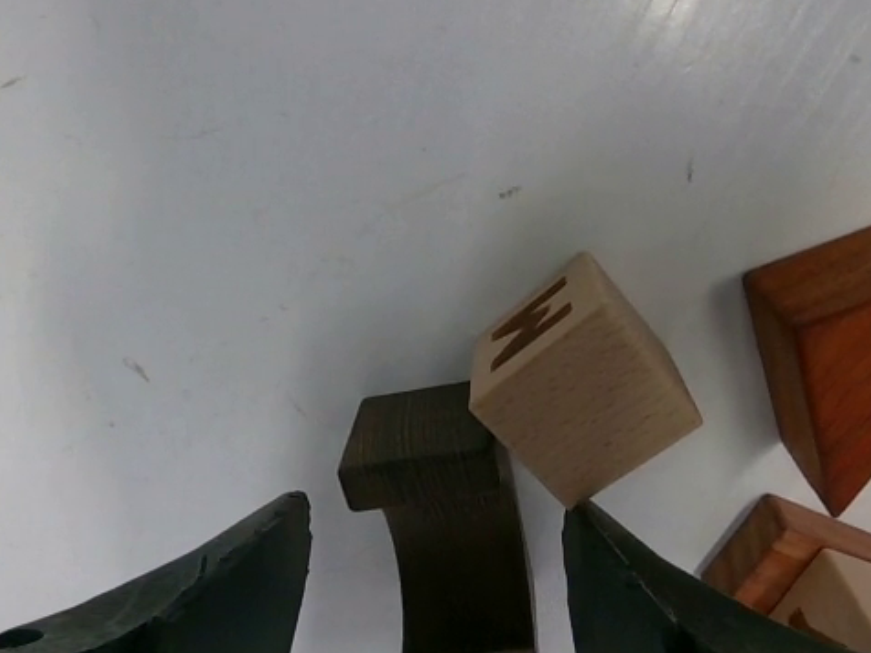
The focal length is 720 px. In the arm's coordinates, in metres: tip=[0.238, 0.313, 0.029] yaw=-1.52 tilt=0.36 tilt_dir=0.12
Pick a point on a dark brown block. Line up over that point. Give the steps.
Dark brown block: at (421, 461)
Going straight down, the gripper lands at: (434, 502)
Offset right in the image ~ -0.001 m
Offset up in the image ~ 0.019 m
Image right, in the arm's axes = (cos(yaw), sin(yaw)) = (cos(-1.52), sin(-1.52)) = (0.051, -0.999)
Image up, in the arm's axes = (-sin(yaw), cos(yaw)) = (0.999, 0.051)
Move = offset right * image right + offset up * image up = -0.001 * (0.051, -0.999) + 0.019 * (0.999, 0.051) = (0.019, 0.002) m
Target = tip + move = (0.238, 0.313) + (0.019, 0.002) = (0.257, 0.315) m
Distance to move = sqrt(0.019**2 + 0.002**2) = 0.019 m
Lined up before moving (within 0.02 m)? 0.019 < 0.02, so yes
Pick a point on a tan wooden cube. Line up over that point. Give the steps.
Tan wooden cube: at (577, 386)
Going straight down, the gripper lands at: (434, 502)
Offset right in the image ~ 0.026 m
Offset up in the image ~ 0.035 m
Image right, in the arm's axes = (cos(yaw), sin(yaw)) = (cos(-1.52), sin(-1.52)) = (0.051, -0.999)
Image up, in the arm's axes = (-sin(yaw), cos(yaw)) = (0.999, 0.051)
Move = offset right * image right + offset up * image up = 0.026 * (0.051, -0.999) + 0.035 * (0.999, 0.051) = (0.036, -0.024) m
Target = tip + move = (0.238, 0.313) + (0.036, -0.024) = (0.274, 0.289) m
Distance to move = sqrt(0.036**2 + (-0.024)**2) = 0.043 m
Lined up before moving (within 0.02 m)? 0.043 >= 0.02, so no
